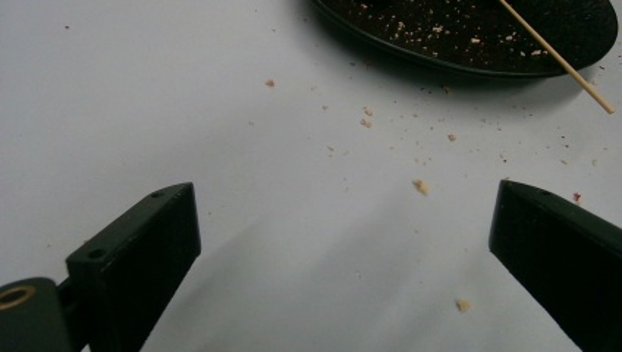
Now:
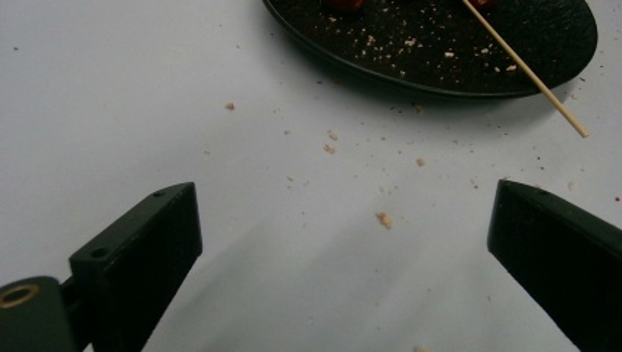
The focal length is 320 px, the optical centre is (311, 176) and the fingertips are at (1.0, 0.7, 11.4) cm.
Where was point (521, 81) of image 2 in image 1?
[547, 64]
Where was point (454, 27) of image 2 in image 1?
[478, 17]
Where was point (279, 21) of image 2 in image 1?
[315, 2]
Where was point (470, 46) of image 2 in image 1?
[494, 33]
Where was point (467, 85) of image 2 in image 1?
[495, 66]
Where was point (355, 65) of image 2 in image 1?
[391, 44]
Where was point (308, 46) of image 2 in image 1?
[344, 26]
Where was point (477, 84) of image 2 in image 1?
[505, 65]
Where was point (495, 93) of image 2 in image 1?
[523, 72]
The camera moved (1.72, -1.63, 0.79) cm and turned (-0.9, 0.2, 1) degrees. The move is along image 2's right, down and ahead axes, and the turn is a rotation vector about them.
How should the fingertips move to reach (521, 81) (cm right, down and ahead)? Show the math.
Match in image 1: (547, 64)
Lens distortion: small
With the camera's turn undone = (547, 64) rotated by (0.9, -0.2, -1) degrees = (545, 55)
Parallax in y = 55 - 81 = -26 px
Pixels from centre = 55 - 176 = -121 px
Depth = (focal length * move down - pixels from centre * move ahead) / parallax = (320 * (-1.63) - (-121) * 0.79) / (-26) = (-521.6 - (-95.59)) / (-26) = -426.01 / (-26) = 16.4 cm
Right of the camera = (x - centre x) * depth / focal length = (521 - 311) * 16.4 / 320 = 10.8 cm
Down from the camera = (y - centre y) * depth / focal length = (81 - 176) * 16.4 / 320 = -4.9 cm
Offset = (right, down, depth) - fingertips = (10.8, -4.9, 16.4) - (1.0, 0.7, 11.4) = (9.8, -5.6, 5.0) cm
Between the fingers? no
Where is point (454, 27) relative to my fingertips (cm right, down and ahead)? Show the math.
Match in image 1: (478, 17)
Lens distortion: small
With the camera's turn undone = (478, 17) rotated by (0.9, -0.2, -1) degrees = (475, 8)
Parallax in x = 475 - 454 = 21 px
Pixels from centre = 475 - 311 = 164 px
Depth = (focal length * move right - pixels from centre * move ahead) / parallax = (320 * 1.72 - 164 * 0.79) / 21 = (550.4 - 129.56) / 21 = 420.84 / 21 = 20.0 cm
Right of the camera = (x - centre x) * depth / focal length = (454 - 311) * 20.0 / 320 = 8.9 cm
Down from the camera = (y - centre y) * depth / focal length = (27 - 176) * 20.0 / 320 = -9.3 cm
Offset = (right, down, depth) - fingertips = (8.9, -9.3, 20.0) - (1.0, 0.7, 11.4) = (7.9, -10.0, 8.6) cm
Between the fingers? no
